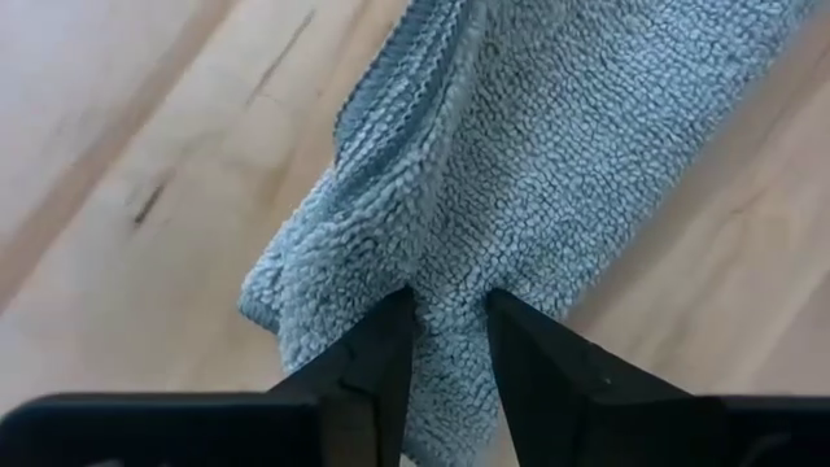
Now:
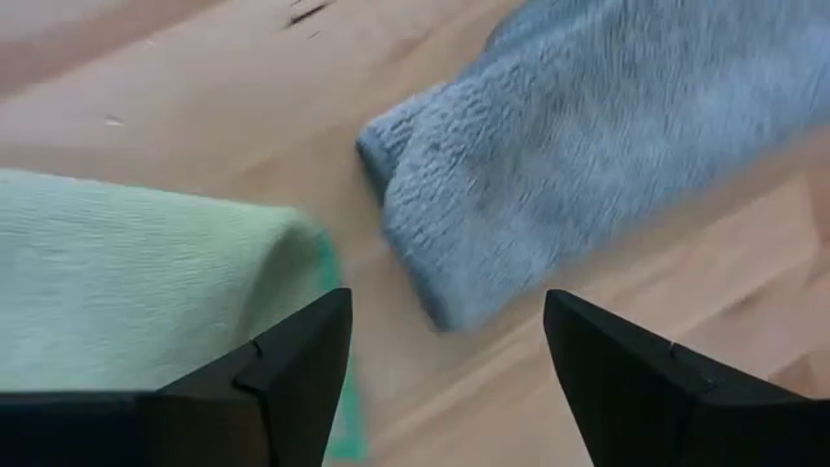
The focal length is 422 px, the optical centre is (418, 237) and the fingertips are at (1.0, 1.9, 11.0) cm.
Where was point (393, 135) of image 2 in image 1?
[276, 292]
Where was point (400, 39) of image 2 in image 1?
[265, 172]
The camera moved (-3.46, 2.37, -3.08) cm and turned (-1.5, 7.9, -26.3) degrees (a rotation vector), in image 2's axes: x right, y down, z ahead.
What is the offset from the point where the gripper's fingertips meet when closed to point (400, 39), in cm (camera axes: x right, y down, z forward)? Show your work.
Same point in image 1: (265, 172)
Lens distortion: small
With the camera's turn undone = (265, 172) rotated by (1.5, -7.9, 26.3) degrees = (248, 78)
Parallax in x = 248 - 400 = -152 px
Pixels from centre = 248 - 418 = -170 px
Depth = (focal length × move right - pixels from centre × move ahead) / parallax = (422 × (-3.46) - (-170) × (-3.08)) / (-152) = (-1460.12 - 523.6) / (-152) = -1983.72 / (-152) = 13.1 cm
Right of the camera = (x - centre x) × depth / focal length = (400 - 418) × 13.1 / 422 = -0.6 cm
Down from the camera = (y - centre y) × depth / focal length = (39 - 237) × 13.1 / 422 = -6.1 cm
From the fingertips = (right, down, depth) - fingertips = (-0.6, -6.1, 13.1) - (1.0, 1.9, 11.0) = (-1.6, -8.0, 2.1) cm
If I closed now, would that point be between the fingertips? no
